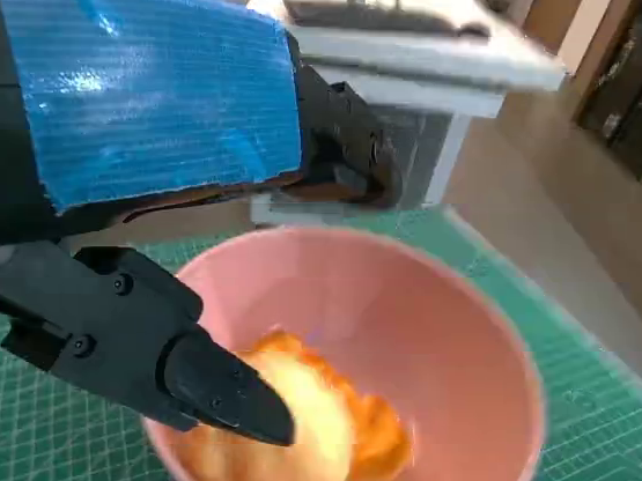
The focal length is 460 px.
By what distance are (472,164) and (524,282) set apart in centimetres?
201.5

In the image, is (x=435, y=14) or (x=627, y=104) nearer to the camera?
(x=435, y=14)

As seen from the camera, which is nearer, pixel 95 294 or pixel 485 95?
pixel 95 294

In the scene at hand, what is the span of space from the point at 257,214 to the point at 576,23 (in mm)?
2666

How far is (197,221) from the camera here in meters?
1.544

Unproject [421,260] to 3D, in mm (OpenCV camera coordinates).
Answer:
(66, 13, 302)

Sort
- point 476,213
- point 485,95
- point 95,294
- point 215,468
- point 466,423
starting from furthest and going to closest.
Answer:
1. point 476,213
2. point 485,95
3. point 466,423
4. point 215,468
5. point 95,294

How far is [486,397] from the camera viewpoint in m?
0.243

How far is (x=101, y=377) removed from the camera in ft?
0.256

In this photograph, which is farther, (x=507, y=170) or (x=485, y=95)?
(x=507, y=170)

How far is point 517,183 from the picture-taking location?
2250mm

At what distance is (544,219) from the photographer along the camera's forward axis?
2015 millimetres

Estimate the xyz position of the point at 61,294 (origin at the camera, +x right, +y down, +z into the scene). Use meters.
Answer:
(-0.042, 0.009, 0.071)

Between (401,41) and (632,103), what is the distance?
2.051 metres

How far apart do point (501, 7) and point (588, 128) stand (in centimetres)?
134.9

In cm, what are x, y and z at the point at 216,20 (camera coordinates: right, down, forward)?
(-1.6, -3.3, 6.7)

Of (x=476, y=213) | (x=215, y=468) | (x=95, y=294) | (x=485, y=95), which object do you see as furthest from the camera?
(x=476, y=213)

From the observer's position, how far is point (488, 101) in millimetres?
1014

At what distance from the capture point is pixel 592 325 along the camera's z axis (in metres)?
1.523

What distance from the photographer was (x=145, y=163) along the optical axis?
6.1 centimetres

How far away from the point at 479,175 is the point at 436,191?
2.989ft

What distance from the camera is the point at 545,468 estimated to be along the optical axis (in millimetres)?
290

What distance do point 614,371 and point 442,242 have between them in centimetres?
18.9
